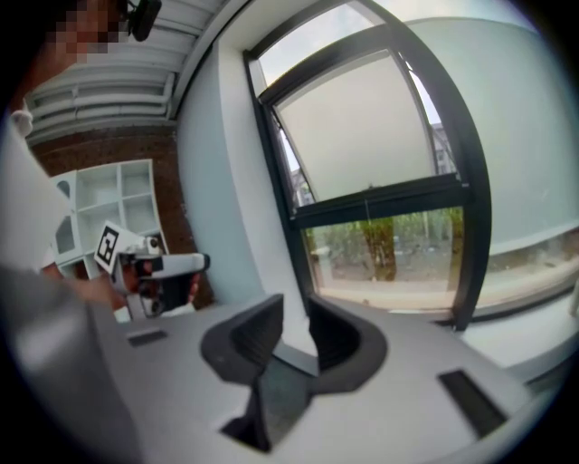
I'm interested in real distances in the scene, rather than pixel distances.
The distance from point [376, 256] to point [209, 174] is 113.5 cm.
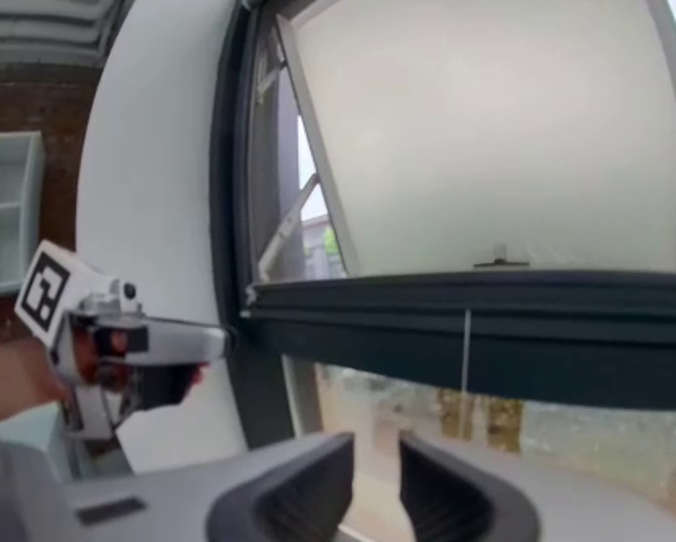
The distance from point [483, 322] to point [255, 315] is 37.8 cm.
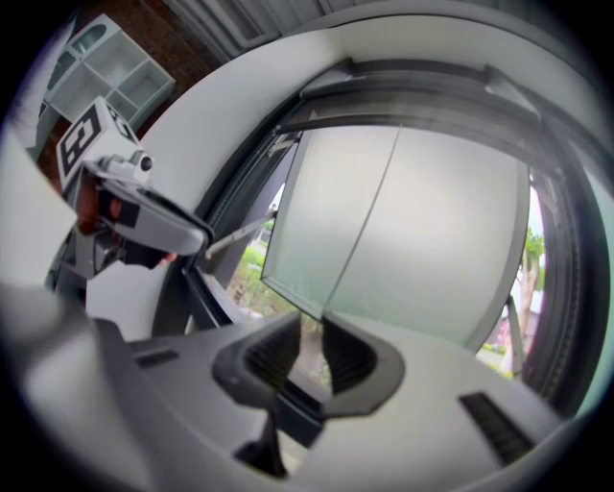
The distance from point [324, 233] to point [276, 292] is 31.1 cm.
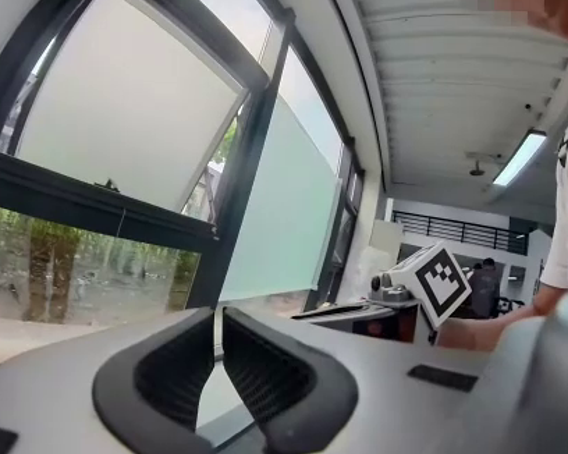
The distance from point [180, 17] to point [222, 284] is 111.9 cm.
